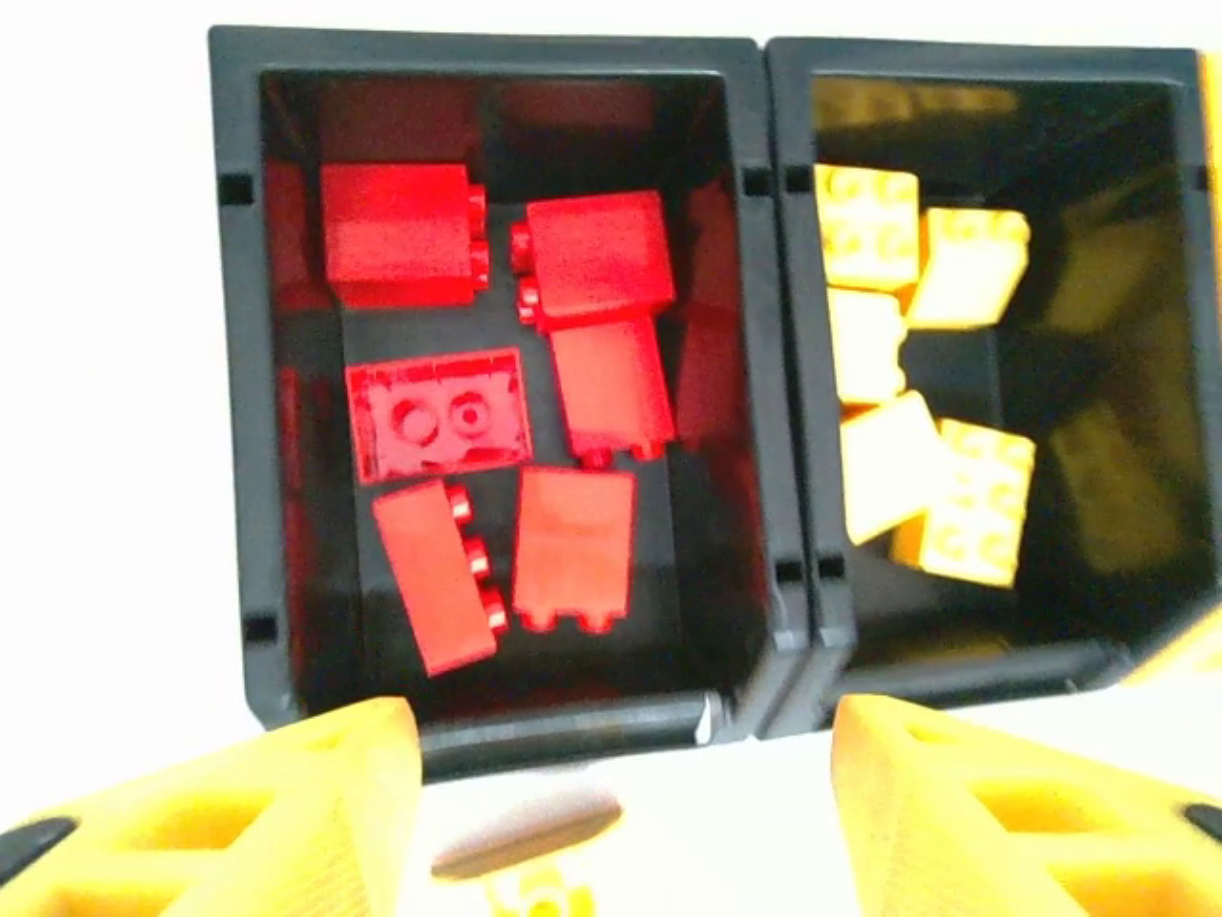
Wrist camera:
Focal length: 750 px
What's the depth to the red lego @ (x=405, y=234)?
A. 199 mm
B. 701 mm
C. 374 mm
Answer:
A.
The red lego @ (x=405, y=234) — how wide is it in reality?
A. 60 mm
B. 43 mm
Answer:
B.
